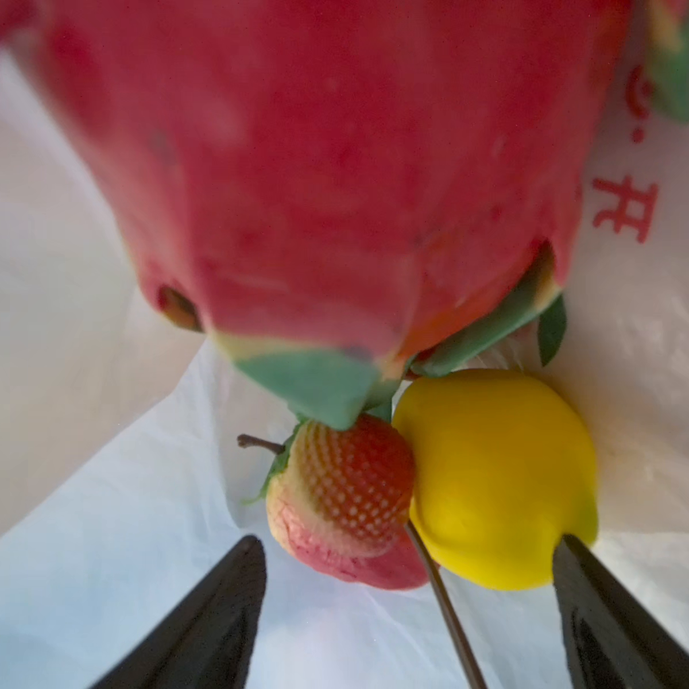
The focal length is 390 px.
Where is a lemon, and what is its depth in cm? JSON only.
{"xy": [500, 441], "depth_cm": 9.9}
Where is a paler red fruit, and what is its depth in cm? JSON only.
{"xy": [340, 494], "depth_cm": 9.8}
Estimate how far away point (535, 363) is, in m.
0.123
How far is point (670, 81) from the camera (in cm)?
6.3
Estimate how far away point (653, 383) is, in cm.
9.1
